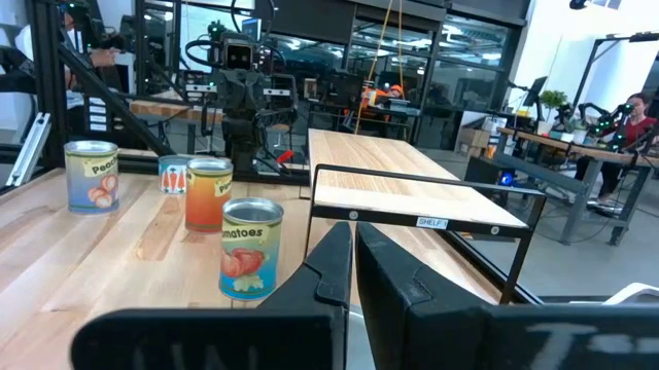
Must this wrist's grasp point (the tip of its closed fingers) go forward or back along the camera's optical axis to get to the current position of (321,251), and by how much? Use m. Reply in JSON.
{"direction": "back", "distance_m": 0.026}

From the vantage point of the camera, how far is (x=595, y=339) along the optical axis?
0.04 meters

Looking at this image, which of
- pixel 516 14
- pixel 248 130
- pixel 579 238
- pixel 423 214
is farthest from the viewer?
pixel 516 14

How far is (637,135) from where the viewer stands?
113.19 inches

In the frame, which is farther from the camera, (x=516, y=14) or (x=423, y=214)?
(x=516, y=14)

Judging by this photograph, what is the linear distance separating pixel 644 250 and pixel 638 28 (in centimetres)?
256.3

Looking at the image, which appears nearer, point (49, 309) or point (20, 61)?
point (49, 309)

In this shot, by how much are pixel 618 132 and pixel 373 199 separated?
3.71 metres

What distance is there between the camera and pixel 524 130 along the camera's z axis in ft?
12.32

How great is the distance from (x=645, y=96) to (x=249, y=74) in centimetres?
383.7

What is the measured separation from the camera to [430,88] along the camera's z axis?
5.15 metres

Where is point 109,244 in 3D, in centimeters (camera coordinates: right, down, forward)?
(-28.3, 7.7, 43.4)

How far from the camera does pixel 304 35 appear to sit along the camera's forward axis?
4.77 m

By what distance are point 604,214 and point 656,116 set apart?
95.2cm

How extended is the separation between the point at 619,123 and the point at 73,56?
386.8 cm

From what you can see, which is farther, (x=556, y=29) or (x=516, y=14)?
(x=516, y=14)

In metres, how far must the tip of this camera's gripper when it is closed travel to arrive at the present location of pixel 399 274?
0.04

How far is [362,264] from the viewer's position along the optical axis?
0.09 m

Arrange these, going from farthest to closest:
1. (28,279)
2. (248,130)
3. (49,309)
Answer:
(248,130) → (28,279) → (49,309)

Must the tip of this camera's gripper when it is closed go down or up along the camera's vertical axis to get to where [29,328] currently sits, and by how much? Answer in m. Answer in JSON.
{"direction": "down", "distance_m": 0.107}

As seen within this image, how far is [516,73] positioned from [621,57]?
4.054 feet

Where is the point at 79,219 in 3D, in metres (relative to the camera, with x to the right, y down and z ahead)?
(-0.359, 0.050, 0.483)

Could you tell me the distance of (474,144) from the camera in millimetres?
5386

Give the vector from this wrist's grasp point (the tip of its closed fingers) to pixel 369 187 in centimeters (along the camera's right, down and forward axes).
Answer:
(3.2, -1.6, 23.1)

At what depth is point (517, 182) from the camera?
12.425 ft

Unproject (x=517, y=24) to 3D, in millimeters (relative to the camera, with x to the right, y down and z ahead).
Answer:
(2820, -2387, 4907)

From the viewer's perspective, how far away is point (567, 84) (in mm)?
4153
